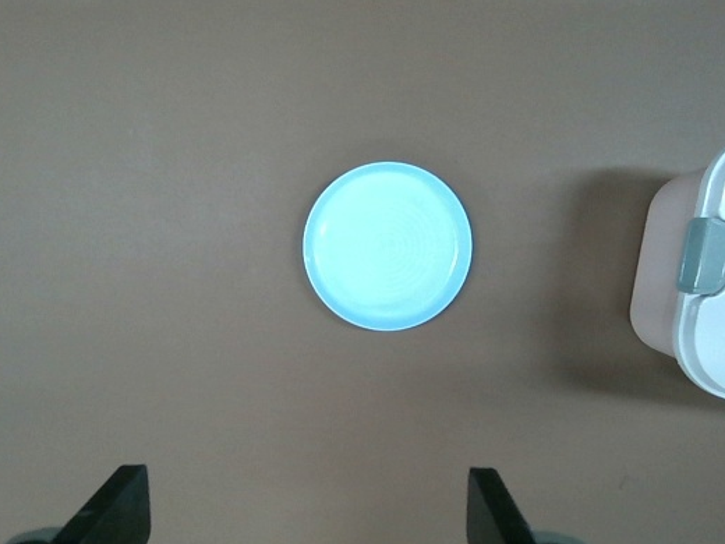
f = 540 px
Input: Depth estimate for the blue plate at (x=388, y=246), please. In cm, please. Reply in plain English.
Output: The camera sees the blue plate at (x=388, y=246) at a depth of 61.3 cm.
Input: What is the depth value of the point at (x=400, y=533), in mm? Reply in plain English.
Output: The range from the camera to the point at (x=400, y=533) is 631 mm.
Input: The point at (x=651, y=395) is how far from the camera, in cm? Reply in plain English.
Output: Relative to the camera, the point at (x=651, y=395) sits at a depth of 62.9 cm.
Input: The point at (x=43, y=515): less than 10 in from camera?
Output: no
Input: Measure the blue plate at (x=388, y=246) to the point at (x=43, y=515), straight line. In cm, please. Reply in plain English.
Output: A straight line from the blue plate at (x=388, y=246) to the point at (x=43, y=515) would be 52.6 cm long.
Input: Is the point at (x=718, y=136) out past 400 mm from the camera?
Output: yes
